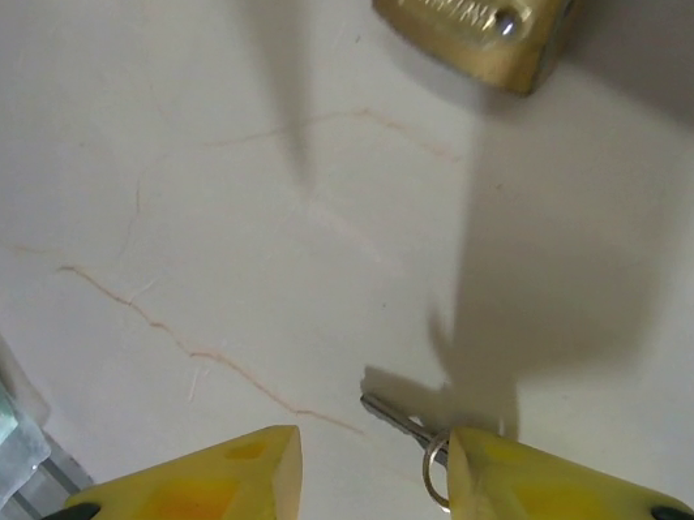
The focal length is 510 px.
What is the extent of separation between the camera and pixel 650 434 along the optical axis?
82 millimetres

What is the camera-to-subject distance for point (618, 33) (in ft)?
0.24

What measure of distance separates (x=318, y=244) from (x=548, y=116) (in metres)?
0.05

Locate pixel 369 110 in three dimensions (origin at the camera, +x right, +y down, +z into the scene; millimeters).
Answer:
(4, -27, 92)

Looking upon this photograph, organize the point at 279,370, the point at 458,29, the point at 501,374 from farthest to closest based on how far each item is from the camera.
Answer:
the point at 279,370 > the point at 501,374 > the point at 458,29

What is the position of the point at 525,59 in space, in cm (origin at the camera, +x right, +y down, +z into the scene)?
(2.4, -2.7, 6.7)

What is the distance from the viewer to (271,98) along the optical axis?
0.10 metres

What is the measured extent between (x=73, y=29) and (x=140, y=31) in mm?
22

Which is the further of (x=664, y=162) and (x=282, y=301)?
(x=282, y=301)

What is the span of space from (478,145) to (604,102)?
20 mm

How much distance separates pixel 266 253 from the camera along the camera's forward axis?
11.1 cm

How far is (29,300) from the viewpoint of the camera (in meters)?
0.16

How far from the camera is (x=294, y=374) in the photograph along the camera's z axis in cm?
11.5

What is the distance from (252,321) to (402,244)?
0.04m

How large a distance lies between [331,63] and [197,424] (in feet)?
0.31

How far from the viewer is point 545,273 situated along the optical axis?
8.4 cm

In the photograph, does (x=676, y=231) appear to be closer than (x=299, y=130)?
Yes

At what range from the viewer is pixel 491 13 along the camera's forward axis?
64mm

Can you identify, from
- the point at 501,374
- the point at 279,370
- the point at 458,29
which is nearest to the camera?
the point at 458,29

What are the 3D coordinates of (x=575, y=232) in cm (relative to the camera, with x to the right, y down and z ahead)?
(3.7, -0.4, 8.1)

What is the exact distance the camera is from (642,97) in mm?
72

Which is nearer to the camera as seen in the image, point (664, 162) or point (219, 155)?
point (664, 162)

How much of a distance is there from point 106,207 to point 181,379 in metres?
0.05
